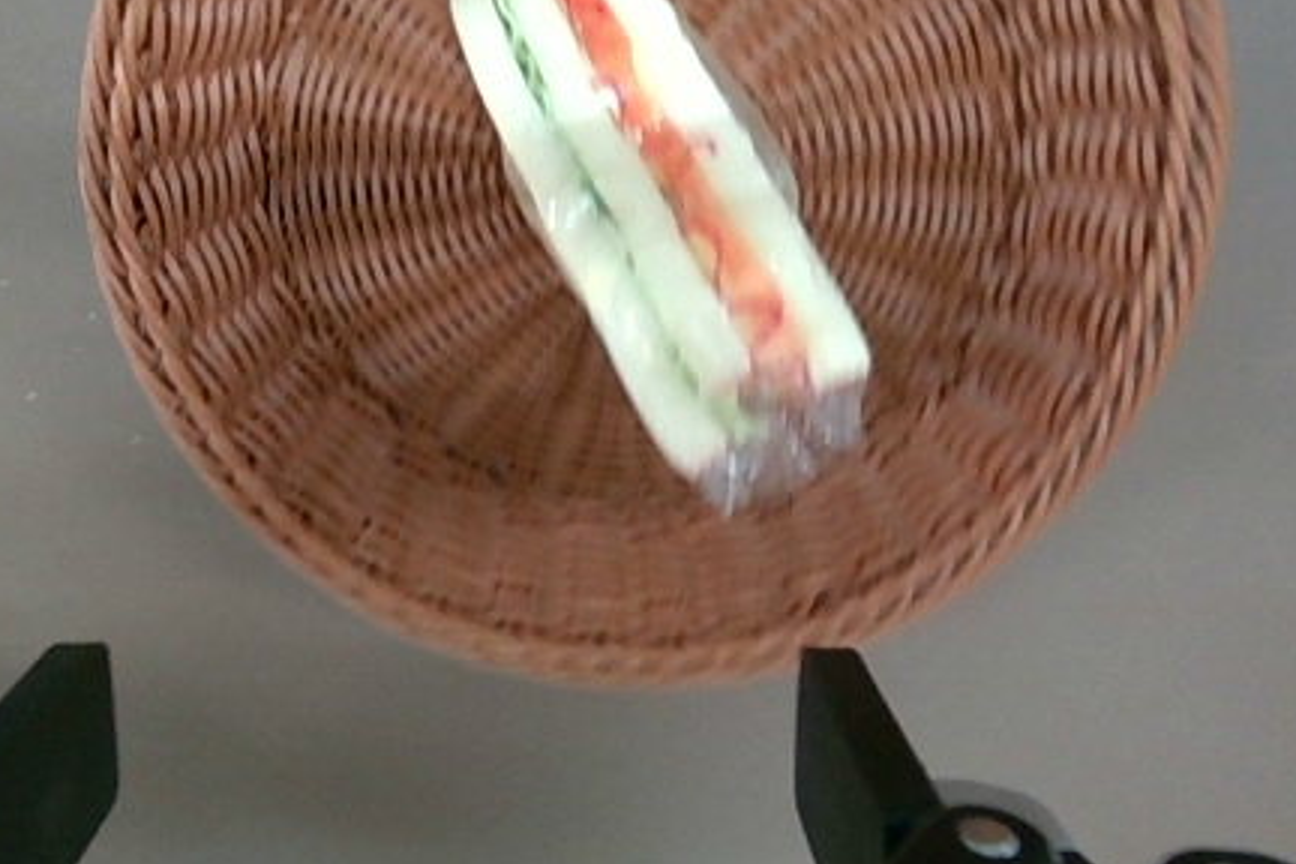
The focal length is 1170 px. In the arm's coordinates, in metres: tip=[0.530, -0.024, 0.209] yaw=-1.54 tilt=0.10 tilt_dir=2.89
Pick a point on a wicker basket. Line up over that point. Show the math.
Wicker basket: pixel (280, 340)
Spot straight below the gripper: (524, 300)
Error right in the picture ~ -0.072 m
Error up in the picture ~ -0.010 m
Picture right, in the arm's axes = (cos(yaw), sin(yaw)) = (cos(-1.54), sin(-1.54)) = (0.031, -1.000)
Picture up, in the arm's axes = (-sin(yaw), cos(yaw)) = (1.000, 0.031)
Move = error right * picture right + error up * picture up = -0.072 * (0.031, -1.000) + (-0.010) * (1.000, 0.031) = (-0.012, 0.072) m
Target = tip + move = (0.530, -0.024) + (-0.012, 0.072) = (0.518, 0.048) m
Distance to move = sqrt((-0.012)**2 + 0.072**2) = 0.073 m
Lined up before moving (within 0.02 m)? 0.073 >= 0.02, so no
